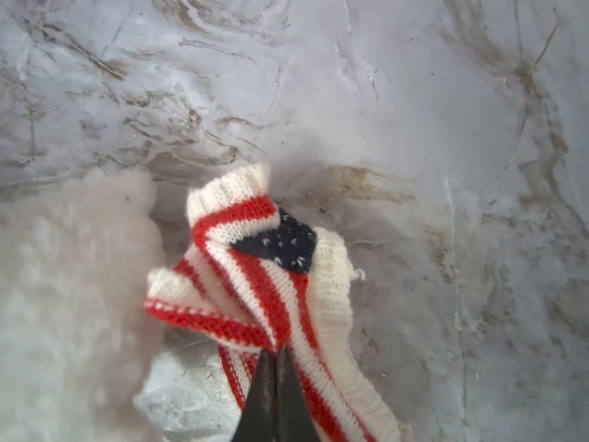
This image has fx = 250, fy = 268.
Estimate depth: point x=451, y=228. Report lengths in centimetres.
16.1 cm.
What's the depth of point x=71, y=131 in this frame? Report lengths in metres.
0.164 m.
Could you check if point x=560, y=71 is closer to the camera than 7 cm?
No.
